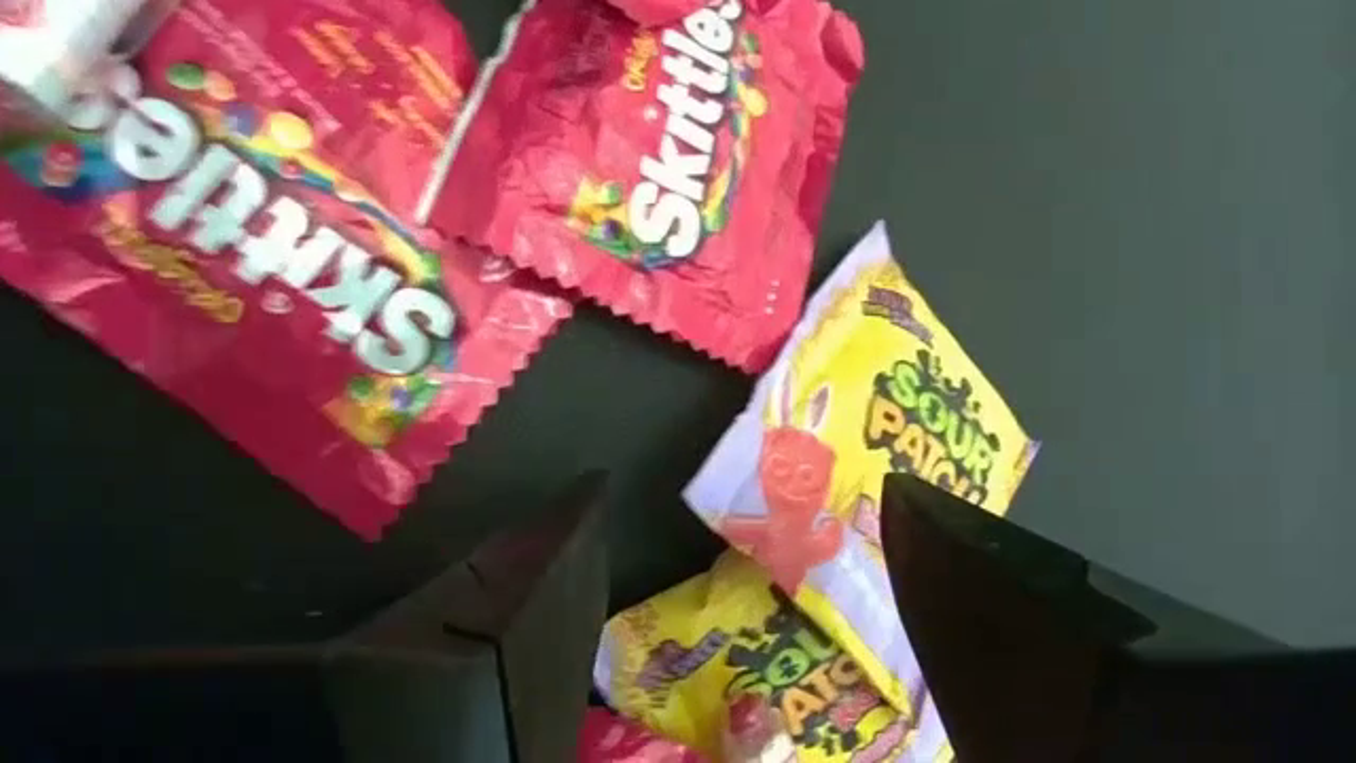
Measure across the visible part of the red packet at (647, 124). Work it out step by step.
Physical size: about 6.8 cm
Opposite edges: (499, 57), (823, 204)
Apparent size = sqrt((823 - 499)^2 + (204 - 57)^2) = 356 px
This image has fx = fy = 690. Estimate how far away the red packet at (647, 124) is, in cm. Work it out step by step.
Distance = focal length * physical size / apparent size = 690 * 6.8 / 356 = 13.2 cm
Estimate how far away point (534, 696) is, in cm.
7.4
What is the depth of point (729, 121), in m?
0.13
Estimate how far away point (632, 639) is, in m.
0.12
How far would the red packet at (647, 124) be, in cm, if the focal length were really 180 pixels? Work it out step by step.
Distance = focal length * physical size / apparent size = 180 * 6.8 / 356 = 3.4 cm
